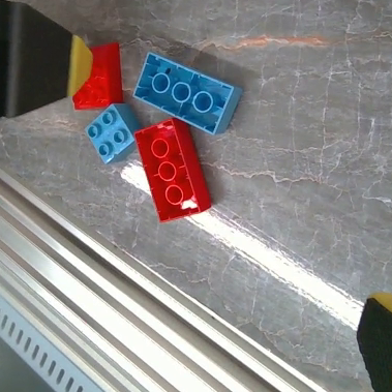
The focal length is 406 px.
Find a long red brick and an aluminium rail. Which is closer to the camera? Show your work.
Long red brick: pixel (173, 167), depth ≈ 27.2 cm
Aluminium rail: pixel (139, 297), depth ≈ 31.5 cm
Compare the depths: 27.2 < 31.5
Answer: long red brick
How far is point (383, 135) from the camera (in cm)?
22.6
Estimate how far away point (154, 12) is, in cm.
28.5
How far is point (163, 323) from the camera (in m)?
0.306
